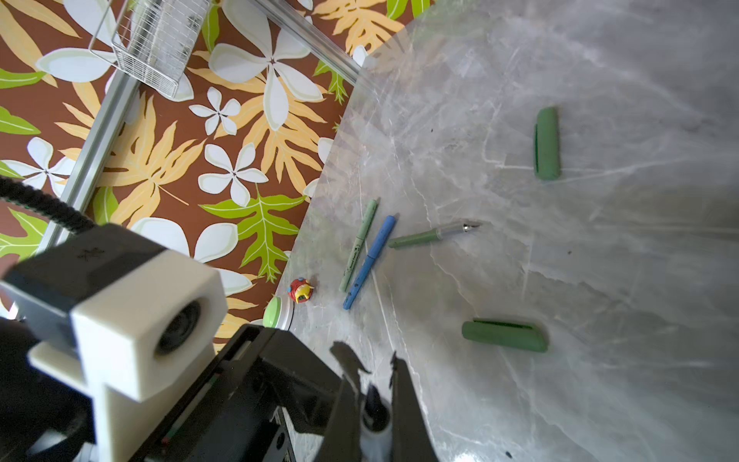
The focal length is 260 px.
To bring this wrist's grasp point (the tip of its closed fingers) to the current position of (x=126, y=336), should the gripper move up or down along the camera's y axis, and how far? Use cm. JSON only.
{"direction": "up", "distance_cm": 2.5}

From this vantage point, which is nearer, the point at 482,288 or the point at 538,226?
the point at 538,226

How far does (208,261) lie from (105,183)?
234 millimetres

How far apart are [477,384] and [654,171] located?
173 mm

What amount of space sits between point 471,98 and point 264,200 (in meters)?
0.54

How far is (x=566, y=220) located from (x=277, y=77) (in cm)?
68.2

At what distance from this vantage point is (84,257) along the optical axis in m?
0.07

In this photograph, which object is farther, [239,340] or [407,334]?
[407,334]

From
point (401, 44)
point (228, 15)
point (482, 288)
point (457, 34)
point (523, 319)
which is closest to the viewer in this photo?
point (523, 319)

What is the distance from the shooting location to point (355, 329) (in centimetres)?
34.2

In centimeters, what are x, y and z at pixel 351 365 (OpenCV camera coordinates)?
(-0.6, 4.4, 8.9)

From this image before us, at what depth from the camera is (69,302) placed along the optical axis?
0.213 feet

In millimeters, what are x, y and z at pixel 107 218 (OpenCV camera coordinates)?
(-525, -21, 520)

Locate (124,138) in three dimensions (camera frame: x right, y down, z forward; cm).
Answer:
(-48.7, -17.1, 51.7)

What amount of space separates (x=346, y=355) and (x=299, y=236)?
1.861 ft

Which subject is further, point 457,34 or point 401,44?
point 401,44

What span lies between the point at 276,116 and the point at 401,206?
1.568ft

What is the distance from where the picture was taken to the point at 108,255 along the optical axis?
7.8 cm

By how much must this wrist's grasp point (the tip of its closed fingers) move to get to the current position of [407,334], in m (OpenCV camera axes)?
(0.041, 0.050, 0.172)

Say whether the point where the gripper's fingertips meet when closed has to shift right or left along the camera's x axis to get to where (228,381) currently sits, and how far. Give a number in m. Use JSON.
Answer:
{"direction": "left", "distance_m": 0.068}

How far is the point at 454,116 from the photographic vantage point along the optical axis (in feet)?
1.04

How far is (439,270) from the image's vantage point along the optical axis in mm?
261

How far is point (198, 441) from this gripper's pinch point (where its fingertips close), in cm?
7.5

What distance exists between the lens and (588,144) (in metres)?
0.19

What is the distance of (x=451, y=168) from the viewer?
29.2 cm

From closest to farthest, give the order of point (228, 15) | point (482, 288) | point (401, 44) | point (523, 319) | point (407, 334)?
point (523, 319) < point (482, 288) < point (407, 334) < point (401, 44) < point (228, 15)

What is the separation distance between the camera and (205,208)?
60.4 cm
